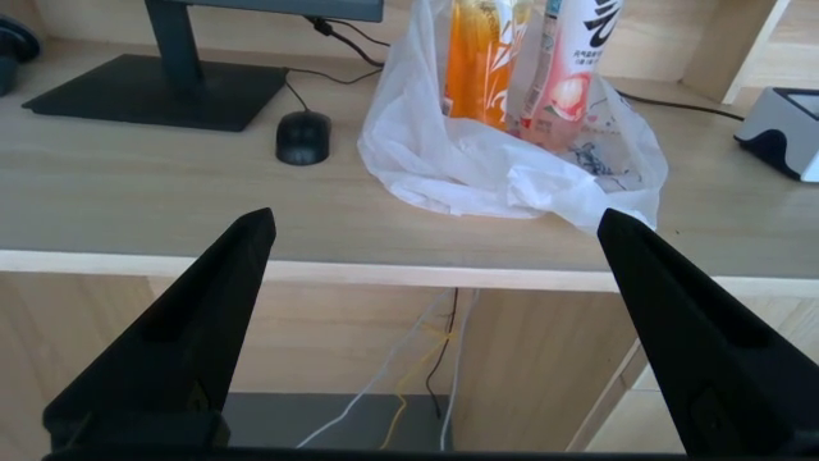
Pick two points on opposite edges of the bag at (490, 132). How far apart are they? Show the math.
Actual size ≈ 28.5 cm
Opposite edges: (382, 77), (655, 217)
Apparent size = √((655 − 382)² + (217 − 77)²) = 307 px
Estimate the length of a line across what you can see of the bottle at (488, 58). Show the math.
Actual size ≈ 5.7 cm
Opposite edges: (451, 50), (514, 64)
Apparent size = √((514 − 451)² + (64 − 50)²) = 65 px
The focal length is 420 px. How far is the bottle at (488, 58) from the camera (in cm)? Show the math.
Depth = focal length × actual size ÷ apparent size = 420 × 5.7 ÷ 65 = 36.8 cm
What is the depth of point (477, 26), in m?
0.352
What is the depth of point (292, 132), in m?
0.394
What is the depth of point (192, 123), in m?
0.433
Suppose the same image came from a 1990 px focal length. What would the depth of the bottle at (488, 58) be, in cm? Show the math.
Depth = focal length × actual size ÷ apparent size = 1990 × 5.7 ÷ 65 = 174.5 cm
